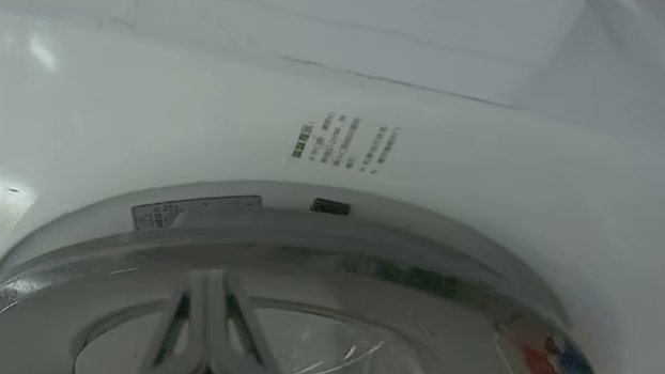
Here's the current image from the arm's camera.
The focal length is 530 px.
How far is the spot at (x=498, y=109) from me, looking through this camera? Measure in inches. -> 10.8 inches
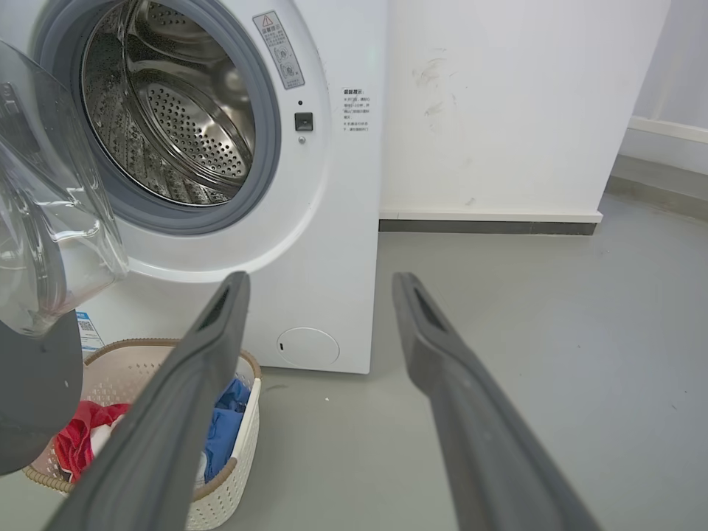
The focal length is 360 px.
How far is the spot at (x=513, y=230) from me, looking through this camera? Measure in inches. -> 46.4 inches
